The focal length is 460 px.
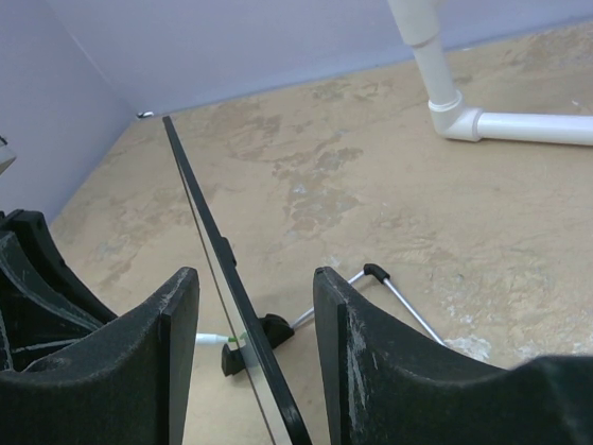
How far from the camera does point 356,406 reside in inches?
3.38

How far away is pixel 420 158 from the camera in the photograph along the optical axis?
0.51m

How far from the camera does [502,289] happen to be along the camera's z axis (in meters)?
0.38

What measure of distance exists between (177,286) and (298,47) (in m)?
0.70

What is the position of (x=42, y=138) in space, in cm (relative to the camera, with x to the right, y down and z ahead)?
(-48.9, -16.2, 84.9)

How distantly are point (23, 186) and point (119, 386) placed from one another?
899 mm

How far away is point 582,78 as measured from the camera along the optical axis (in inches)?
19.37

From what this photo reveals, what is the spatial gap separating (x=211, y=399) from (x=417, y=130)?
0.37 metres

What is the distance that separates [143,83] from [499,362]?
85.3 centimetres

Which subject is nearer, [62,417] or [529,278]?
[62,417]

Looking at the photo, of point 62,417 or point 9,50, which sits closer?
point 62,417

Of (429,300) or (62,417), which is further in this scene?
(429,300)

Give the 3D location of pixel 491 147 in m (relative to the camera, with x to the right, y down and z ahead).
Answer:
(0.195, -0.076, 0.480)

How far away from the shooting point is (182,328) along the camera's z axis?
0.11 metres

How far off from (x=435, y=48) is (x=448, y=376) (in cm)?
42.7

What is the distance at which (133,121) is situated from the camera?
1.03m

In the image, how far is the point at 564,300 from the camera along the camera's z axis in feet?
1.15

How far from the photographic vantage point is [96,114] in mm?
945

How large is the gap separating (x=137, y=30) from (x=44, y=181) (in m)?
0.34

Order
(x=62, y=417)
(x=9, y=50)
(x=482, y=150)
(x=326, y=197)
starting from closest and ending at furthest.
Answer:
(x=62, y=417), (x=482, y=150), (x=326, y=197), (x=9, y=50)

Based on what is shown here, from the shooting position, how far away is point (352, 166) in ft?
1.83

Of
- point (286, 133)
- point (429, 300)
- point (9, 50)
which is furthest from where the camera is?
point (9, 50)

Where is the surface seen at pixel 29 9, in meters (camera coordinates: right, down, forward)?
(-0.506, -0.404, 0.830)
